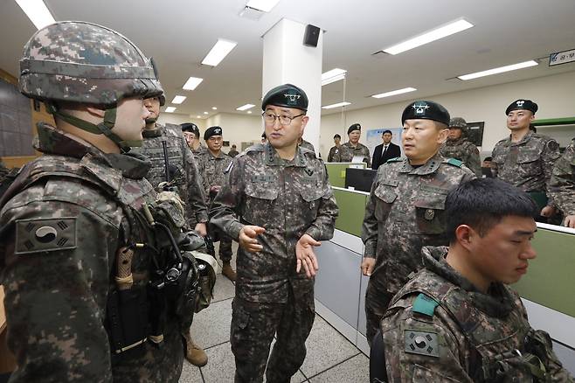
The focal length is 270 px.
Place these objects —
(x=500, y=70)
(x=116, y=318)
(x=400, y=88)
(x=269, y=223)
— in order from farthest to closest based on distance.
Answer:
(x=400, y=88)
(x=500, y=70)
(x=269, y=223)
(x=116, y=318)

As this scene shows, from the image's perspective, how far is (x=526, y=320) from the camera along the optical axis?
0.90 meters

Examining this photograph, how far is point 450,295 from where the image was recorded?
79cm

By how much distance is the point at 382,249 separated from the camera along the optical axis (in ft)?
5.13

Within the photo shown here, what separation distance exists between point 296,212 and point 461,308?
32.6 inches

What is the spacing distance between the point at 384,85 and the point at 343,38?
3.33 metres

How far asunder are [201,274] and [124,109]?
553 millimetres

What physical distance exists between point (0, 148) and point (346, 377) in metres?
7.81

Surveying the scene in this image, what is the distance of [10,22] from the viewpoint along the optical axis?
3805 mm

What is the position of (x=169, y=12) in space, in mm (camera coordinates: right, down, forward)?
(-1556, -2348, 3504)

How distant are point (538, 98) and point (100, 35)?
833 centimetres

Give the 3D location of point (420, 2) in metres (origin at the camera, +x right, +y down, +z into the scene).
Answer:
(1.54, -2.18, 3.07)

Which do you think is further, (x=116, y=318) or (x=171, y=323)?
(x=171, y=323)

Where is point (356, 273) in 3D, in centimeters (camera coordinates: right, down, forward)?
(55, 66, 215)

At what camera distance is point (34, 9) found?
352 centimetres

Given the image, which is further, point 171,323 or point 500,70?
point 500,70

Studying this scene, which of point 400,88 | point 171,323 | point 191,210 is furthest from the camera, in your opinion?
point 400,88

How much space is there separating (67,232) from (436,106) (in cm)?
171

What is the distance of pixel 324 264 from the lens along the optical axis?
8.08ft

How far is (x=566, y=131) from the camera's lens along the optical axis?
5.18 m

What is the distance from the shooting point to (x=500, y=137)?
6.68 metres

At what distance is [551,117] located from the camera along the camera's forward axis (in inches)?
230

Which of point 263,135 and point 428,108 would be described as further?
point 263,135
